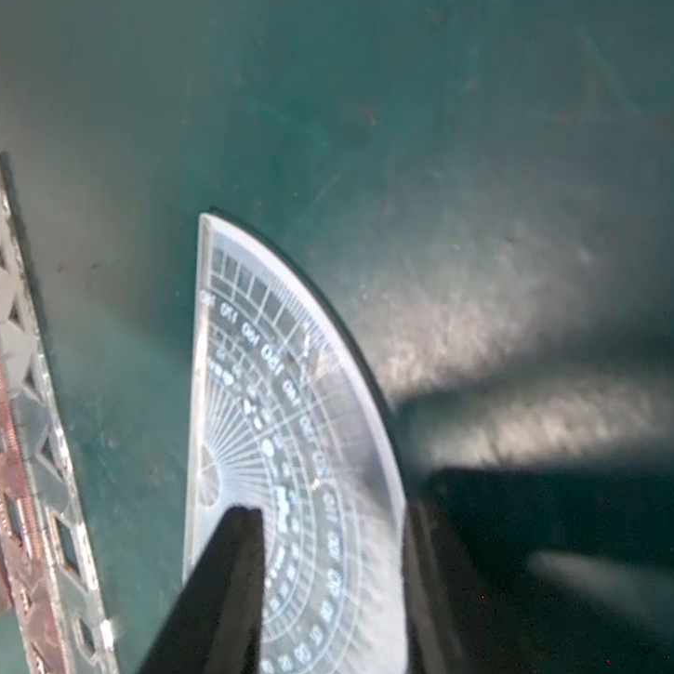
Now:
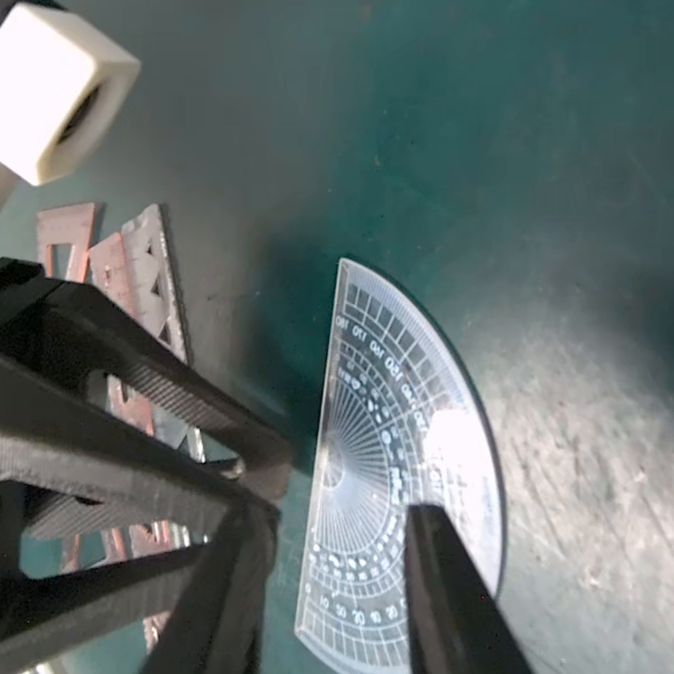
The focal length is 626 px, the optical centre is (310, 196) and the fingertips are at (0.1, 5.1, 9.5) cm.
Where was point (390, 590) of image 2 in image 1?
[283, 635]
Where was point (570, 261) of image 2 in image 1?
[497, 206]
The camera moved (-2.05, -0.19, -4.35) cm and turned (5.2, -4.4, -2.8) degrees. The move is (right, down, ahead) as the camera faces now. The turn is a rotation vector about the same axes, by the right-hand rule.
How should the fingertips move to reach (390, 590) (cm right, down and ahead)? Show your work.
Same point in image 1: (283, 635)
Lens distortion: small
Without the rotation = (283, 635) rotated by (-5.2, 4.4, 2.8) degrees = (307, 724)
Disparity in y = 724 - 590 = 134 px
Pixels from centre = 724 - 196 = 528 px
Depth = (focal length × move down - pixels from centre × move ahead) / disparity = (626 × (-0.19) - 528 × (-4.35)) / 134 = (-118.94 - (-2296.8)) / 134 = 2177.86 / 134 = 16.3 cm
Right of the camera ≈ 2.1 cm
Down from the camera ≈ 9.6 cm
Offset = (right, down, depth) - fingertips = (2.1, 9.6, 16.3) - (0.1, 5.1, 9.5) = (2.0, 4.5, 6.8) cm
Is that point where the fingertips would close? no
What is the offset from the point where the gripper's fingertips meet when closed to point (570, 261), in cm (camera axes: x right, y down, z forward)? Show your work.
Same point in image 1: (497, 206)
Lens distortion: small
Without the rotation = (497, 206) rotated by (-5.2, 4.4, 2.8) degrees = (550, 275)
Disparity in x = 550 - 570 = -20 px
Pixels from centre = 550 - 310 = 240 px
Depth = (focal length × move right - pixels from centre × move ahead) / disparity = (626 × (-2.05) - 240 × (-4.35)) / (-20) = (-1283.3 - (-1044)) / (-20) = -239.3 / (-20) = 12.0 cm
Right of the camera = (x - centre x) × depth / focal length = (570 - 310) × 12.0 / 626 = 5.0 cm
Down from the camera = (y - centre y) × depth / focal length = (261 - 196) × 12.0 / 626 = 1.2 cm
Offset = (right, down, depth) - fingertips = (5.0, 1.2, 12.0) - (0.1, 5.1, 9.5) = (4.9, -3.9, 2.5) cm
Is that point where the fingertips would close? no
